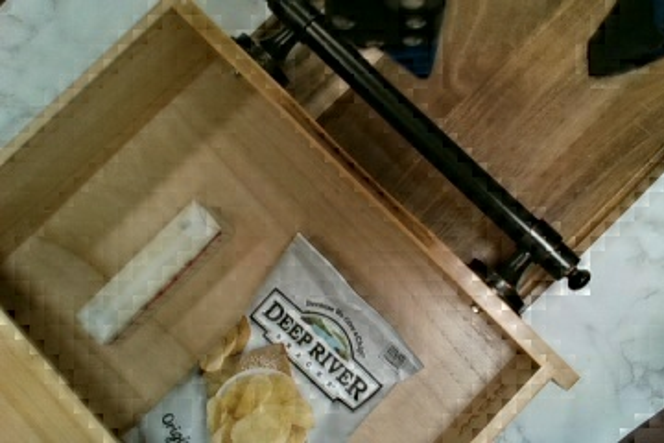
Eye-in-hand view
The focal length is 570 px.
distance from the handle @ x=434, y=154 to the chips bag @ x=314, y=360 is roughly 16.2 centimeters
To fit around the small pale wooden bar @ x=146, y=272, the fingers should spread 2.8 centimeters.
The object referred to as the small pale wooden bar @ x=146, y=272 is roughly 11.9 centimeters long.
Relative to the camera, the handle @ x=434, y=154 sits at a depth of 38.2 centimeters.
